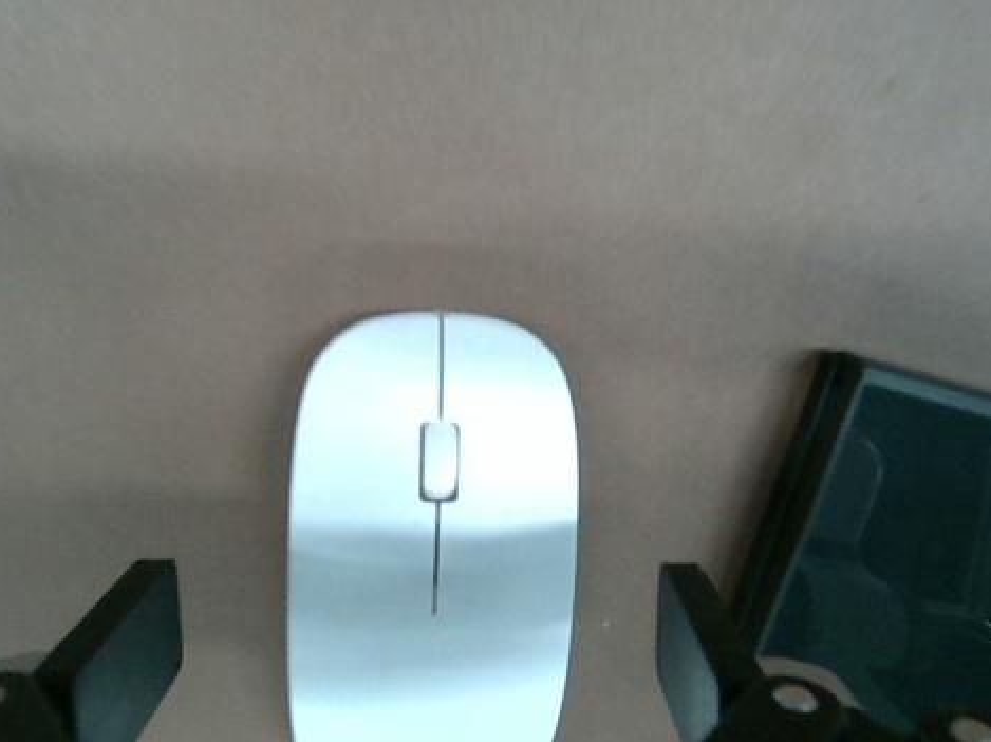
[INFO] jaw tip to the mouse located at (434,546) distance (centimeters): 2.2
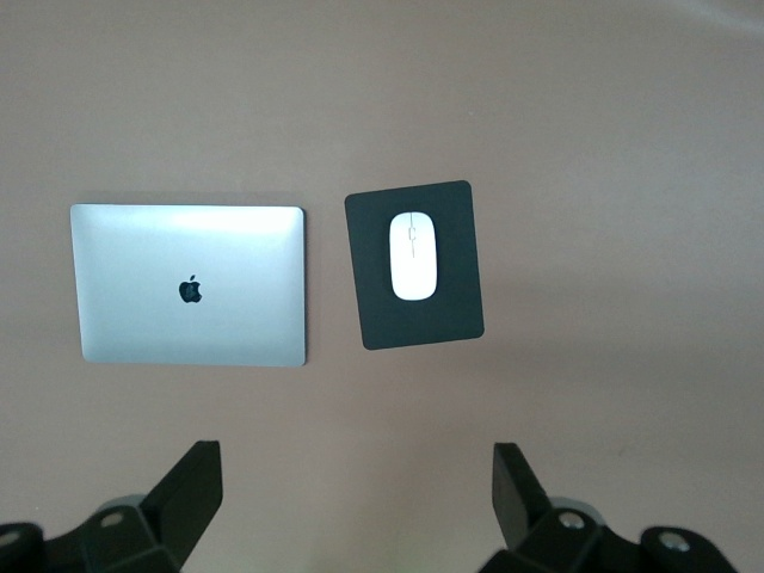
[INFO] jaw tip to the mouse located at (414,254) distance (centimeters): 43.8
